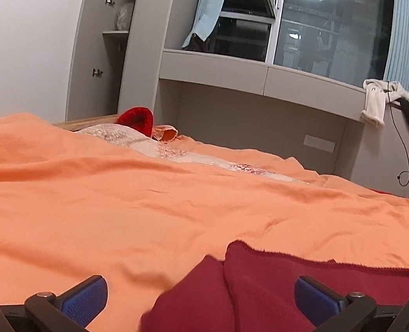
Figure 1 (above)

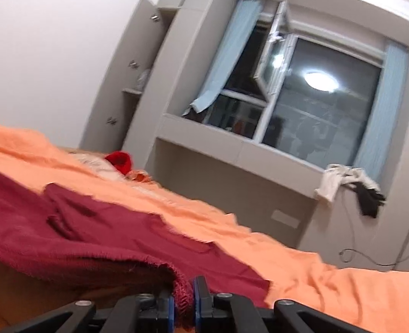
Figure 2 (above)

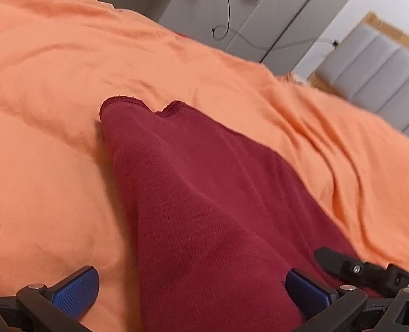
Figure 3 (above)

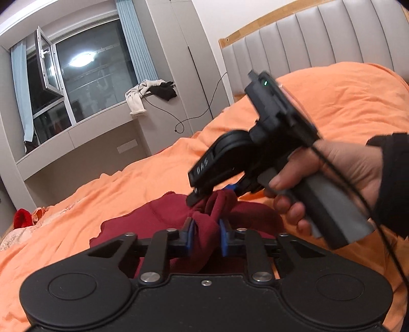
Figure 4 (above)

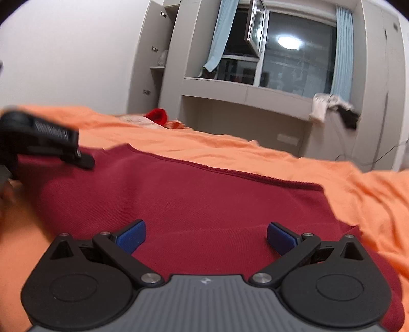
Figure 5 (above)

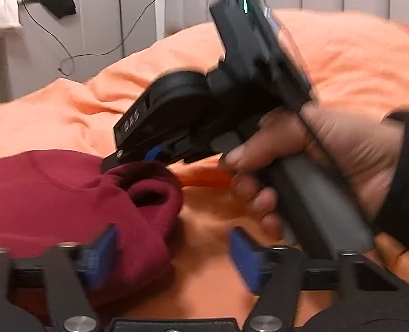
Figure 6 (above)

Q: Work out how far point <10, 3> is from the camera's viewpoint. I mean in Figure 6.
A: approx. 1.29 meters
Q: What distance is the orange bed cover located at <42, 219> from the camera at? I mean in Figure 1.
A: approx. 0.31 meters
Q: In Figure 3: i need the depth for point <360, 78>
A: approx. 1.24 meters
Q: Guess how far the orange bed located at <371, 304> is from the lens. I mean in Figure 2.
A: approx. 0.46 meters
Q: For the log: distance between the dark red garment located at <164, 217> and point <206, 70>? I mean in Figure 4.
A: approx. 1.96 meters
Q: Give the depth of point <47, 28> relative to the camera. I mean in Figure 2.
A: approx. 1.62 meters
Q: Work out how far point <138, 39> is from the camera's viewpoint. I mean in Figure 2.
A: approx. 2.44 meters
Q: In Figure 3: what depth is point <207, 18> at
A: approx. 1.57 meters
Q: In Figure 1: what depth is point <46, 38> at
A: approx. 1.48 meters
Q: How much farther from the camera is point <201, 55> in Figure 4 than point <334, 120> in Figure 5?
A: 0.39 meters
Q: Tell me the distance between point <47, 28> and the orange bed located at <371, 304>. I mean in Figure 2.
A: approx. 2.25 meters
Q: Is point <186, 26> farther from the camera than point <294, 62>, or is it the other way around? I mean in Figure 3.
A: point <294, 62>
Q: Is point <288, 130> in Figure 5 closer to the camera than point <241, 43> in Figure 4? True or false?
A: false
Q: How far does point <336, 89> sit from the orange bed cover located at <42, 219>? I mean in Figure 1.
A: approx. 1.74 meters
